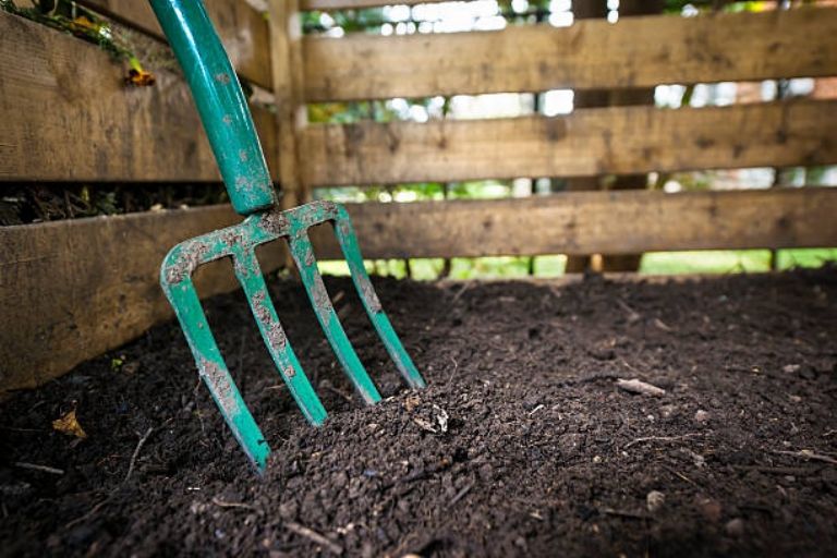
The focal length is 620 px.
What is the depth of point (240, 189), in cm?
62.4
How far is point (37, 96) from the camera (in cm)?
60.5
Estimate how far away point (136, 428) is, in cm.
61.1
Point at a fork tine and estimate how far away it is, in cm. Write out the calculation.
Position in the image: (213, 364)
Edge pixels: (167, 257), (263, 469)
Span in the image = √((263 − 167)² + (469 − 257)²) = 233 px
Actual span ≈ 21.0 cm
Distance from the camera = focal length × actual span ÷ span in the image = 620 × 21.0 ÷ 233 = 55.9 cm
